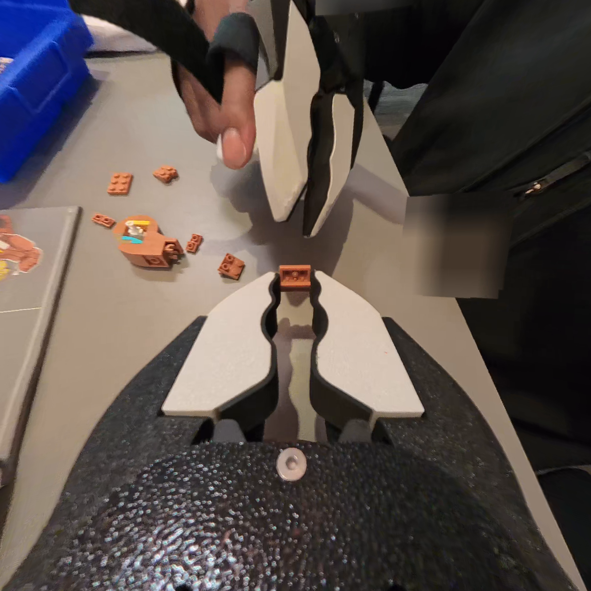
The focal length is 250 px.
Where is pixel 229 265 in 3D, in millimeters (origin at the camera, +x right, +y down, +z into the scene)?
(-52, -24, 193)

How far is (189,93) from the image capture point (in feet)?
0.534

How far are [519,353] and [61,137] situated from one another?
469mm

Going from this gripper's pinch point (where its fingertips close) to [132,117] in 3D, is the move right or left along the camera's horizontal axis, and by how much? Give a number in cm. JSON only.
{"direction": "left", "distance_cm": 17.6}

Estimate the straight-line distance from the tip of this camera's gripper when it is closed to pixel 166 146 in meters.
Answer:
0.222

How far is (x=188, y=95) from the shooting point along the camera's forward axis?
0.164 m

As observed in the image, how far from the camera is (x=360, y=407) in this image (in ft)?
0.208

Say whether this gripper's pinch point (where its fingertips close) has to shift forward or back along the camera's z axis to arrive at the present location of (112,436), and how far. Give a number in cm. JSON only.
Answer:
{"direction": "back", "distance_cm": 8.6}

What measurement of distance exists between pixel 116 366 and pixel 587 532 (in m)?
0.414

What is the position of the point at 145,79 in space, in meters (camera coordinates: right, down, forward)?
(-0.180, -0.260, 0.299)

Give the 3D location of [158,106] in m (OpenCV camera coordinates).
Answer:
(-0.154, -0.213, 0.279)

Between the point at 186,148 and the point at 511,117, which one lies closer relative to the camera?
the point at 511,117

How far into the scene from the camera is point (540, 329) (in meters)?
0.190

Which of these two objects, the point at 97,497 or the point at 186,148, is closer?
the point at 97,497

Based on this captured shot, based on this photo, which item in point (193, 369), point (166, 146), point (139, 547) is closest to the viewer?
point (139, 547)

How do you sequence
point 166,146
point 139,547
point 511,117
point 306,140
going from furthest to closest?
1. point 166,146
2. point 511,117
3. point 306,140
4. point 139,547

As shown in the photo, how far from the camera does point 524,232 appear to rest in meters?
0.186

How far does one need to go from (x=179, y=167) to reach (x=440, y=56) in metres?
0.315

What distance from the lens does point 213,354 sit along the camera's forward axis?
78 millimetres

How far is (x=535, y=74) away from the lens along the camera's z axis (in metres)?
0.183

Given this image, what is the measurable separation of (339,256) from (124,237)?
6.58 inches

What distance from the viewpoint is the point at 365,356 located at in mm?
78

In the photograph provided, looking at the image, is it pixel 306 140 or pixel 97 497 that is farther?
pixel 306 140

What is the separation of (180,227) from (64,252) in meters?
0.086

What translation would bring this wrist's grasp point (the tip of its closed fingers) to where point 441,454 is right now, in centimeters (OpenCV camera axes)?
(3.3, 4.6, -8.8)

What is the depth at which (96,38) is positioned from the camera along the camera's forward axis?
29.7 cm
